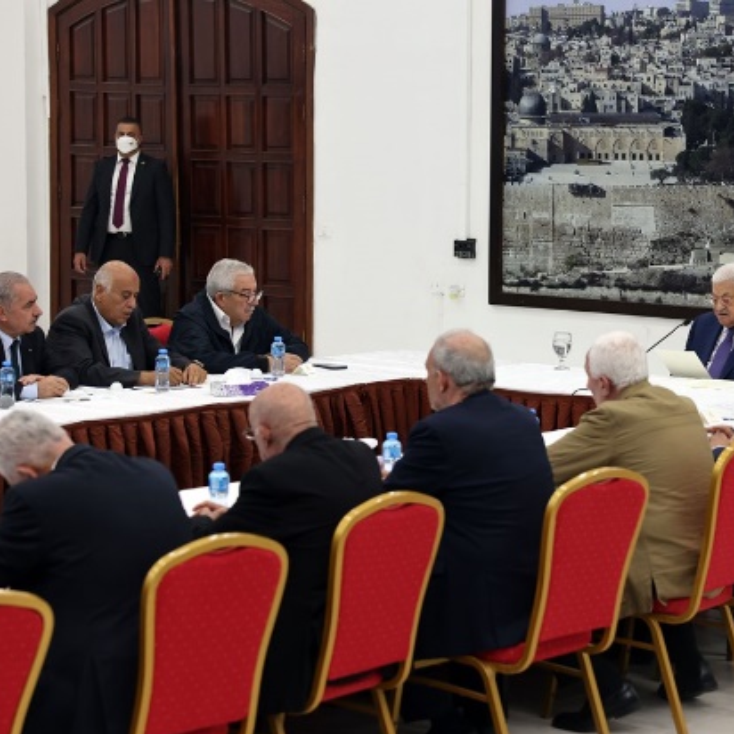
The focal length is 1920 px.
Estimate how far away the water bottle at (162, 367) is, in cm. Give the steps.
Edges: (163, 348), (161, 391)
True span parallel to the image plane ~ 16.9 cm
Apparent span = sqrt((163 - 161)**2 + (391 - 348)**2) = 43 px
Depth = focal length * true span / apparent span = 1920 * 16.9 / 43 = 754.6 cm
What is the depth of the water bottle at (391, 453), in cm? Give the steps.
Edges: (386, 432), (386, 476)
True span parallel to the image plane ~ 13.6 cm
Apparent span = 476 - 432 = 44 px
Depth = focal length * true span / apparent span = 1920 * 13.6 / 44 = 593.5 cm
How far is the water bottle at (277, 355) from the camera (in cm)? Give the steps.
Edges: (278, 335), (276, 379)
True span parallel to the image plane ~ 18.0 cm
Apparent span = sqrt((278 - 276)**2 + (379 - 335)**2) = 44 px
Depth = focal length * true span / apparent span = 1920 * 18.0 / 44 = 785.5 cm
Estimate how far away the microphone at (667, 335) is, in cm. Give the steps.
Edges: (645, 350), (692, 318)
True span parallel to the image plane ~ 31.7 cm
Apparent span = sqrt((692 - 645)**2 + (350 - 318)**2) = 57 px
Depth = focal length * true span / apparent span = 1920 * 31.7 / 57 = 1067.8 cm
